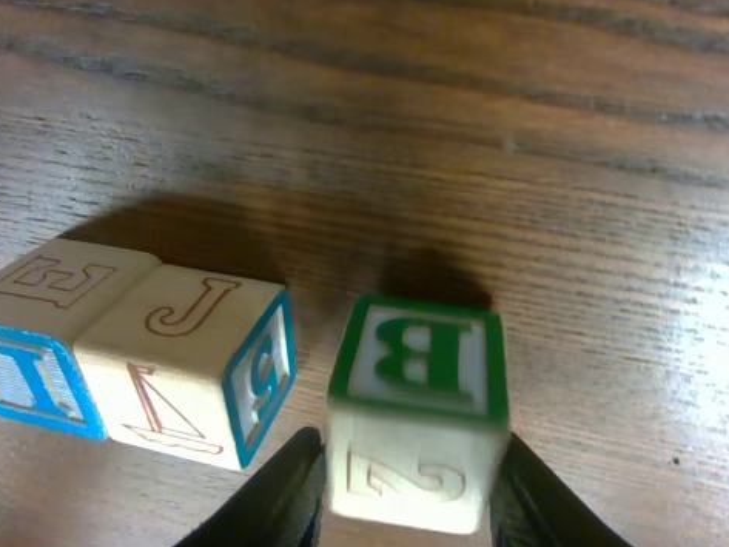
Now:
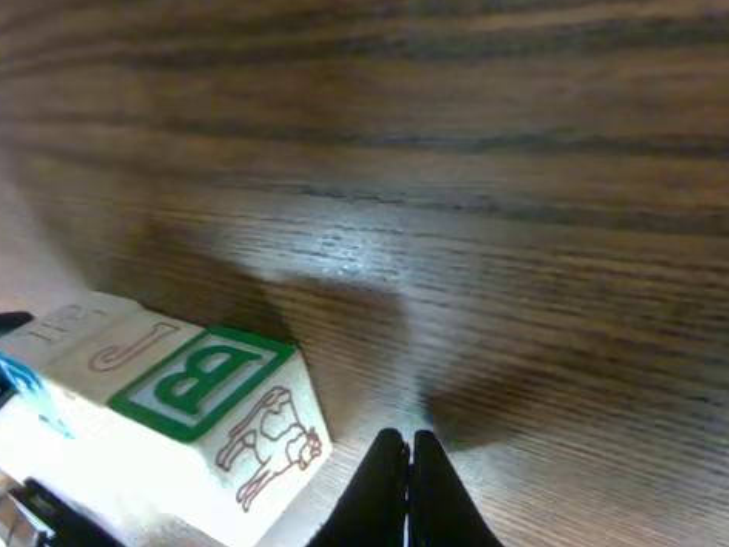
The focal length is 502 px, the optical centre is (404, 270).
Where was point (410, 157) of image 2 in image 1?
[594, 121]
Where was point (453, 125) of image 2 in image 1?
[650, 100]
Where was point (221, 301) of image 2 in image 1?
[269, 247]
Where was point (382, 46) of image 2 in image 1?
[609, 20]
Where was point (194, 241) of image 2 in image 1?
[256, 179]
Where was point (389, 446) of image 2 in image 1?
on the gripper
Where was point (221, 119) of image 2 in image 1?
[368, 52]
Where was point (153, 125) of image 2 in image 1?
[249, 42]
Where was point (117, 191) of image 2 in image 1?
[138, 112]
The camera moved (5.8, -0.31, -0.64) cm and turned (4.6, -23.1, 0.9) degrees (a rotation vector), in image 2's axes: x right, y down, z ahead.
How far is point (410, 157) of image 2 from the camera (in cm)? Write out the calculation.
Match in image 1: (594, 121)
Lens distortion: small
With the camera's turn undone = (594, 121) rotated by (-4.6, 23.1, -0.9) degrees = (873, 123)
Shift in x = 873 - 410 = 463 px
Pixels from centre = 873 - 404 = 469 px
Depth = (focal length · move right - pixels from centre · move ahead) / shift = (502 · 5.8 - 469 · (-0.64)) / 463 = (2911.6 - (-300.16)) / 463 = 3211.76 / 463 = 6.9 cm
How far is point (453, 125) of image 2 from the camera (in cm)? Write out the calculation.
Match in image 1: (650, 100)
Lens distortion: small
With the camera's turn undone = (650, 100) rotated by (-4.6, 23.1, -0.9) degrees = (967, 85)
Shift in x = 967 - 453 = 514 px
Pixels from centre = 967 - 404 = 563 px
Depth = (focal length · move right - pixels from centre · move ahead) / shift = (502 · 5.8 - 563 · (-0.64)) / 514 = (2911.6 - (-360.32)) / 514 = 3271.92 / 514 = 6.4 cm
